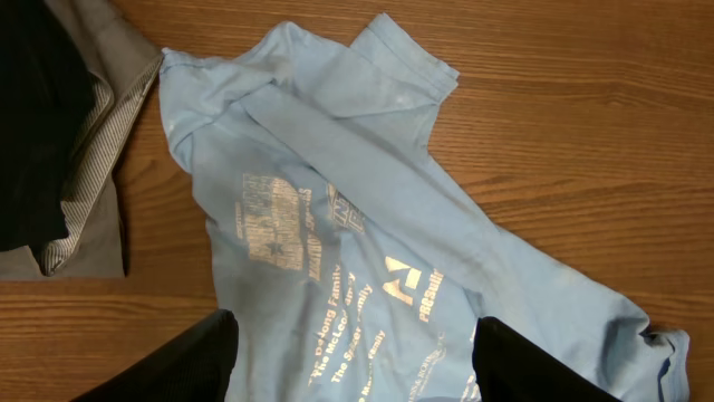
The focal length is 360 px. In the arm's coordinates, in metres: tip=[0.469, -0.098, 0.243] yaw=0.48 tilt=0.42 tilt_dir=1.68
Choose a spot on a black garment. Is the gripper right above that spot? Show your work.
Black garment: pixel (46, 83)
Where the gripper would land: (313, 219)
Offset right in the image ≈ -0.155 m
Offset up in the image ≈ 0.091 m
Image right, in the arm's axes = (cos(yaw), sin(yaw)) = (cos(0.48), sin(0.48)) = (0.887, 0.462)
Image up, in the arm's axes = (-sin(yaw), cos(yaw)) = (-0.462, 0.887)
Move = offset right × image right + offset up × image up = -0.155 × (0.887, 0.462) + 0.091 × (-0.462, 0.887) = (-0.180, 0.009) m
Target = tip + move = (0.469, -0.098) + (-0.180, 0.009) = (0.289, -0.089) m
Distance to move = √((-0.180)² + 0.009²) = 0.180 m
Lined up (within 0.02 m)? 0.180 ≥ 0.02, so no
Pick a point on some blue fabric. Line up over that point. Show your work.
Blue fabric: pixel (365, 261)
Where the gripper would land: (313, 219)
Offset right in the image ≈ 0.050 m
Offset up in the image ≈ -0.042 m
Image right, in the arm's axes = (cos(yaw), sin(yaw)) = (cos(0.48), sin(0.48)) = (0.887, 0.462)
Image up, in the arm's axes = (-sin(yaw), cos(yaw)) = (-0.462, 0.887)
Move = offset right × image right + offset up × image up = 0.050 × (0.887, 0.462) + (-0.042) × (-0.462, 0.887) = (0.064, -0.014) m
Target = tip + move = (0.469, -0.098) + (0.064, -0.014) = (0.533, -0.112) m
Distance to move = √(0.064² + (-0.014)²) = 0.066 m
Already lined up (within 0.02 m)? 0.066 ≥ 0.02, so no
